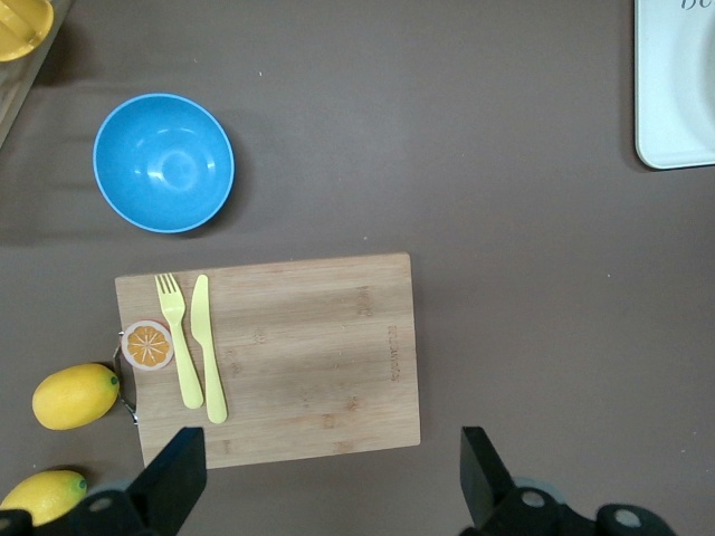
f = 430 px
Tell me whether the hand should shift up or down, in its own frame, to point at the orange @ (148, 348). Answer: Down
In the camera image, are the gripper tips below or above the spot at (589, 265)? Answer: Below
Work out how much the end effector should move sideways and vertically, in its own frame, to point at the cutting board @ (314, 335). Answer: Left 0.044 m, then down 0.039 m
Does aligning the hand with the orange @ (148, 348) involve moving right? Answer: No
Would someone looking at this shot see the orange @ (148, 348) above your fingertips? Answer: Yes
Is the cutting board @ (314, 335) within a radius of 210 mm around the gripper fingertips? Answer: No
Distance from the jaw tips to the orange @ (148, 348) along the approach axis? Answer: ~0.312 m
